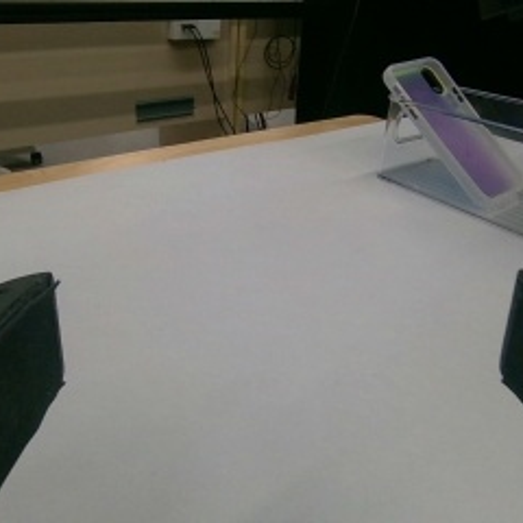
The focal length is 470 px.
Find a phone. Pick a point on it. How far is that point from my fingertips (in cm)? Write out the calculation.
Where the fingertips would meet: at (269, 293), depth ≈ 11.4 cm
Phone: at (426, 92), depth ≈ 41.4 cm
Ahead = object depth − fingertip depth = 41.4 − 11.4 = 30.0 cm
Right of the fingertips ≈ 16.3 cm
Down from the fingertips ≈ -15.6 cm
Straight-line distance = √(ahead² + right² + down²) = √(30.0² + 16.3² + (-15.6)²) = 37.5 cm
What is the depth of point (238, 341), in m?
0.24
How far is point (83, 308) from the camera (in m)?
0.26
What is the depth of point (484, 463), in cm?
18.2
